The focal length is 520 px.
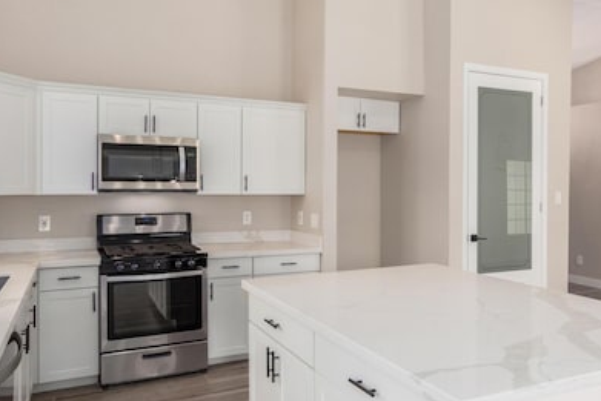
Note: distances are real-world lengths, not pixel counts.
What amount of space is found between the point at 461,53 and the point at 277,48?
1605mm

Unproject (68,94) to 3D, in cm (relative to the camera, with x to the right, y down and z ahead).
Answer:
(-165, -75, 364)

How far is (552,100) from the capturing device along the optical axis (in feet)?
15.9

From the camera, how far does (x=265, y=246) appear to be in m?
4.33

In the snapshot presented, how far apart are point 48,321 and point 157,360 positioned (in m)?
0.78

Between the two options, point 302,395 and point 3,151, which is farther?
point 3,151

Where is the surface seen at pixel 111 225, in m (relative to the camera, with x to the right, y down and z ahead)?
(-1.46, 0.19, 4.00)

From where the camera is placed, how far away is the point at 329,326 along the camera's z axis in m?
1.77

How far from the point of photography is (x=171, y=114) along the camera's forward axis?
3962 millimetres

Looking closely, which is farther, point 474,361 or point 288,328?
point 288,328

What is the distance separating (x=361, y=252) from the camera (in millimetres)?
5004

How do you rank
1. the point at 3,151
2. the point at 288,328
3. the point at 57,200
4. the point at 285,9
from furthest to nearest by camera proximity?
the point at 285,9 → the point at 57,200 → the point at 3,151 → the point at 288,328

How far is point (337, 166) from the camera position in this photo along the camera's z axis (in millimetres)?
4679

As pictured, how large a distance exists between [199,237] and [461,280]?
8.05ft

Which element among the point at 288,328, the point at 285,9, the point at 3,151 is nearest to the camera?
the point at 288,328

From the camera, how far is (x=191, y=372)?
12.5 feet

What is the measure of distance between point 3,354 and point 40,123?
2212 mm

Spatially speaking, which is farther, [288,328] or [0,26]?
[0,26]

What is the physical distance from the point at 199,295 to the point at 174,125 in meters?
1.31

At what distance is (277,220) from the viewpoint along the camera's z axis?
473 cm

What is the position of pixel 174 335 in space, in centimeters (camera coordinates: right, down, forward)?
(-90, 96, 374)

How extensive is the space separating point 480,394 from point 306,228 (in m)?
3.27

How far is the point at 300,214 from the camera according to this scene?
4564 mm
